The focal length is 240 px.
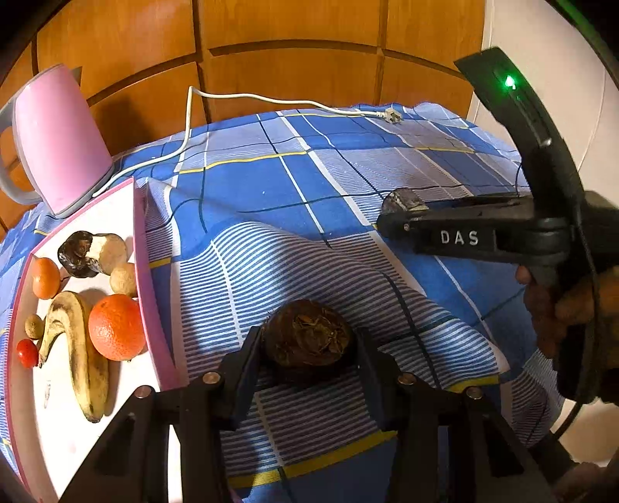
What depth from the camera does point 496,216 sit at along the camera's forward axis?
0.07 m

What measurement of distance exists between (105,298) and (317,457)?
5.45 inches

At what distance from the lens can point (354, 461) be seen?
0.281 feet

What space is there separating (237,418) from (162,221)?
7.39 inches

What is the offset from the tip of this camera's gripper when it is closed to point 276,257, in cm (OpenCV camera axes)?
(-1.7, -4.2, 0.1)

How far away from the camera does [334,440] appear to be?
92 millimetres

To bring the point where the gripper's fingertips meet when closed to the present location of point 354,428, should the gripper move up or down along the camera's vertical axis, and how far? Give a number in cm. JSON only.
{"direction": "down", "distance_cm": 4.2}

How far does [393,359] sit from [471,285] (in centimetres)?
11.4

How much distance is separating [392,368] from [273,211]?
161mm

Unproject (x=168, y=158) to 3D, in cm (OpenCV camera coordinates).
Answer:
(-20.7, -16.6, 28.2)

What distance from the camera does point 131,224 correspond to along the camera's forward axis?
0.19 meters

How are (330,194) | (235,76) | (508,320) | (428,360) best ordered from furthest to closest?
(235,76)
(330,194)
(508,320)
(428,360)

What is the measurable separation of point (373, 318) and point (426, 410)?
2.35 inches

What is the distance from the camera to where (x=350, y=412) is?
101mm

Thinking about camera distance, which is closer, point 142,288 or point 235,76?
point 142,288

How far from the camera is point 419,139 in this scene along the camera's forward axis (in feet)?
1.12

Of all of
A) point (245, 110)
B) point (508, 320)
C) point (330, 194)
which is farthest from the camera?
point (245, 110)

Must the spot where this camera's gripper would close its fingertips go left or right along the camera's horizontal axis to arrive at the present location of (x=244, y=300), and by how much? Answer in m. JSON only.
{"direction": "left", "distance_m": 0.038}

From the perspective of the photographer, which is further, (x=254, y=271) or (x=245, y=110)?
(x=245, y=110)

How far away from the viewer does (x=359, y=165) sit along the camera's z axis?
0.26 meters

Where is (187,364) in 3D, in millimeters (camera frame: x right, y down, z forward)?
(-67, 52, 113)

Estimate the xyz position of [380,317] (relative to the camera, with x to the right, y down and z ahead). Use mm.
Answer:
(35, 23, 112)

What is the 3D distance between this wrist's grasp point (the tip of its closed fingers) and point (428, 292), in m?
0.09

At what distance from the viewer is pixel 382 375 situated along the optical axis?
7.8 cm

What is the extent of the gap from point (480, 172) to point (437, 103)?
1.225 ft

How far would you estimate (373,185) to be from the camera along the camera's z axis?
235 mm

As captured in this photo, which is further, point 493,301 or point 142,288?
point 493,301
